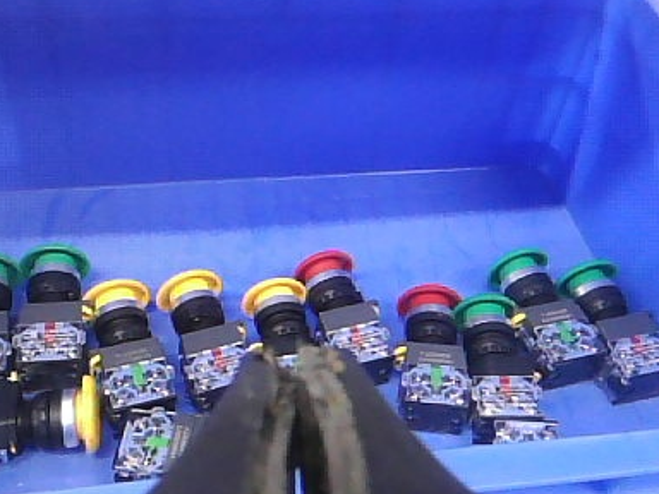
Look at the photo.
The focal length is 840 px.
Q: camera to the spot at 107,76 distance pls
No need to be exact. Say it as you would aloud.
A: Four hundred ninety-two millimetres
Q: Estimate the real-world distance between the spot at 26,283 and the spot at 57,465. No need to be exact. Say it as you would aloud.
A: One hundred thirteen millimetres
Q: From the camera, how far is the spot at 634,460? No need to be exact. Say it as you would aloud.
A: Two hundred seventy-six millimetres
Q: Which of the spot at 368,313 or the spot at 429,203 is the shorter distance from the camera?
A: The spot at 368,313
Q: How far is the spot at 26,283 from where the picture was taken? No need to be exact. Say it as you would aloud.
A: Four hundred seventy-eight millimetres
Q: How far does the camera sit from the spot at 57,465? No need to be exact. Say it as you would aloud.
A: Four hundred seventeen millimetres
